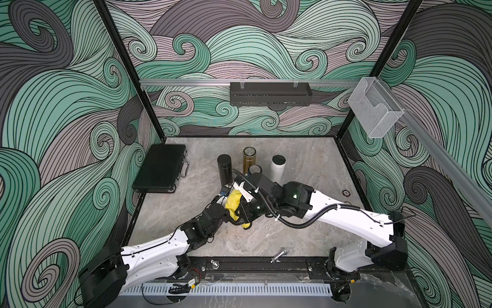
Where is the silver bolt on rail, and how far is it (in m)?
(276, 258), 0.767 m
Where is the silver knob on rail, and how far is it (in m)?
(215, 265), 0.725 m
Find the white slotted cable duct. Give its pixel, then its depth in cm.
(140, 289), 70.5 cm
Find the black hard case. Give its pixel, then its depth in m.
(163, 164), 1.023 m
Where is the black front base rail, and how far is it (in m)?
(227, 266), 0.761 m
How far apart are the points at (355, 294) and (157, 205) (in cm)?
91.6
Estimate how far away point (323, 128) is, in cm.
124.4
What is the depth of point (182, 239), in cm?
56.5
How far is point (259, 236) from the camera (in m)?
0.839
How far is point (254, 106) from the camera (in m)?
1.076
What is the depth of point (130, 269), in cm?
43.8
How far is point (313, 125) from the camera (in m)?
1.221
